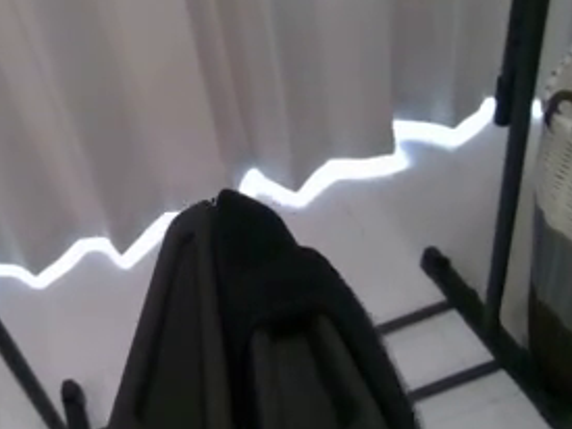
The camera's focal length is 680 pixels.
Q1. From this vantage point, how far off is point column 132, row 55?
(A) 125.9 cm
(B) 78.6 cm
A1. A

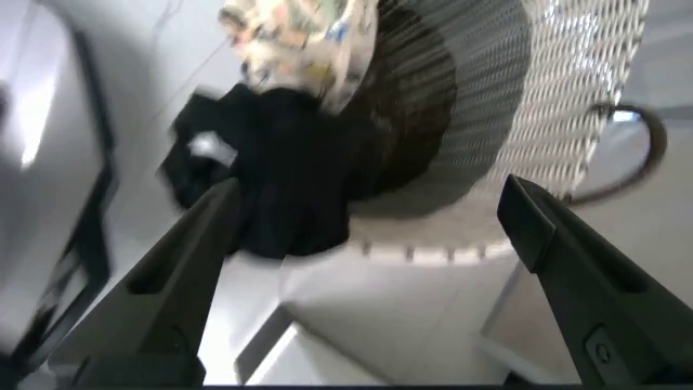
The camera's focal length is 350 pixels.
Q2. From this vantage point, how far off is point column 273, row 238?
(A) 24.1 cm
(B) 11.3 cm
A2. A

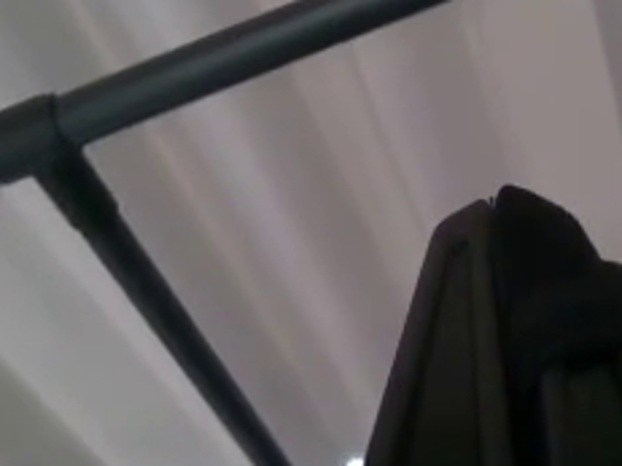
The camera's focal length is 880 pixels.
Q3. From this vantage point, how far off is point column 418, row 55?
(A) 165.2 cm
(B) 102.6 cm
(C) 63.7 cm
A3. B

